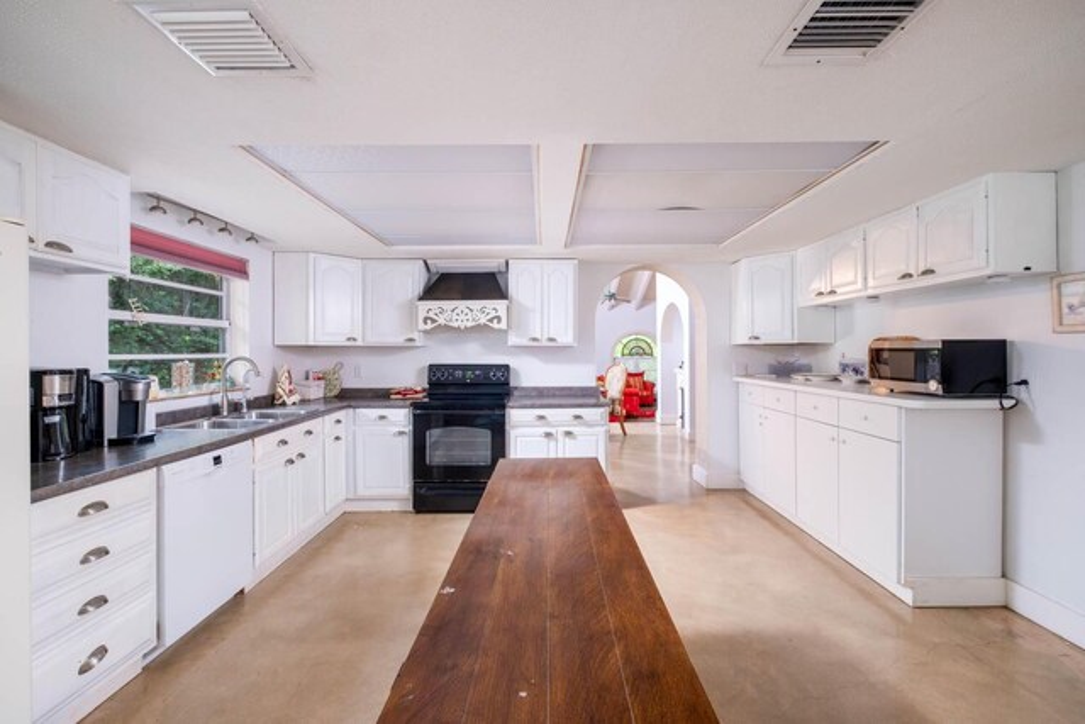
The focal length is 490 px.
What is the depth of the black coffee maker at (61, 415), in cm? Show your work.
Endpoints: (59, 368), (59, 459)
Physical size ≈ 36.3 cm
Apparent size = 459 − 368 = 91 px
Depth = focal length × physical size ÷ apparent size = 490 × 36.3 ÷ 91 = 195.5 cm
